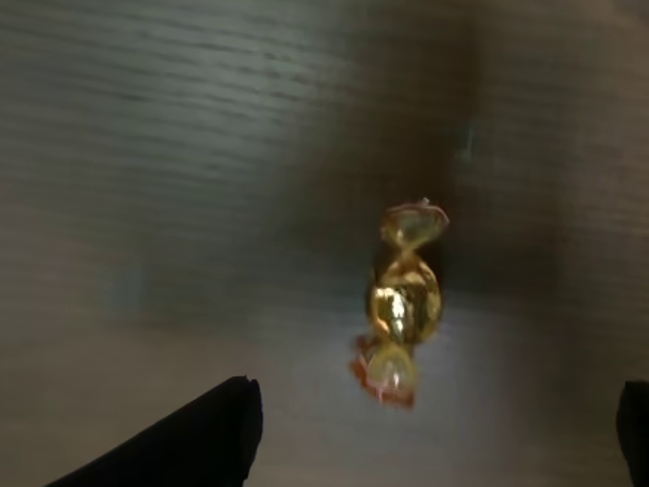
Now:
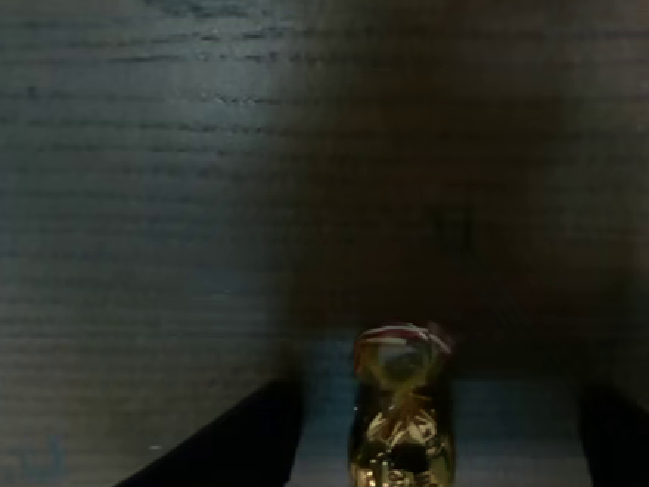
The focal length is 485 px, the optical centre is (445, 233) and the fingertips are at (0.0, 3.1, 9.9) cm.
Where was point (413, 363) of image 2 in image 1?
[422, 228]
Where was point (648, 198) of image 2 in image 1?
[586, 136]
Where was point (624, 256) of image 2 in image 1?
[567, 175]
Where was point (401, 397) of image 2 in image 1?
[409, 253]
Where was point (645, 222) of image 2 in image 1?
[582, 152]
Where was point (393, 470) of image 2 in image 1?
[400, 295]
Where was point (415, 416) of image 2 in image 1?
[418, 262]
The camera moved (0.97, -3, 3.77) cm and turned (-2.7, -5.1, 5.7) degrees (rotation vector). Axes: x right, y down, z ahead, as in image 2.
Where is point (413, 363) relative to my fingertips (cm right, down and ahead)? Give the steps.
Match in image 1: (422, 228)
Lens distortion: small
Corrected for the turn = (422, 228) rotated by (2.7, 5.1, -5.7) degrees = (464, 205)
Parallax in y = 205 - 363 = -158 px
Pixels from centre = 205 - 233 = -28 px
Depth = (focal length * move down - pixels from centre * move ahead) / parallax = (485 * (-3) - (-28) * 3.77) / (-158) = (-1455 - (-105.56)) / (-158) = -1349.44 / (-158) = 8.5 cm
Right of the camera = (x - centre x) * depth / focal length = (413 - 445) * 8.5 / 485 = -0.6 cm
Down from the camera = (y - centre y) * depth / focal length = (363 - 233) * 8.5 / 485 = 2.3 cm
From the fingertips = (right, down, depth) - fingertips = (-0.6, 2.3, 8.5) - (0.0, 3.1, 9.9) = (-0.6, -0.8, -1.4) cm
Would closing now pinch that exact spot? maybe
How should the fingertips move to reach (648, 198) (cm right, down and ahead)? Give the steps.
Match in image 1: (586, 136)
Lens distortion: small
Corrected for the turn = (586, 136) rotated by (2.7, 5.1, -5.7) degrees = (624, 92)
Parallax in y = 92 - 198 = -106 px
Pixels from centre = 92 - 233 = -141 px
Depth = (focal length * move down - pixels from centre * move ahead) / parallax = (485 * (-3) - (-141) * 3.77) / (-106) = (-1455 - (-531.57)) / (-106) = -923.43 / (-106) = 8.7 cm
Right of the camera = (x - centre x) * depth / focal length = (648 - 445) * 8.7 / 485 = 3.6 cm
Down from the camera = (y - centre y) * depth / focal length = (198 - 233) * 8.7 / 485 = -0.6 cm
From the fingertips = (right, down, depth) - fingertips = (3.6, -0.6, 8.7) - (0.0, 3.1, 9.9) = (3.6, -3.7, -1.2) cm
Would closing now pinch that exact spot? no
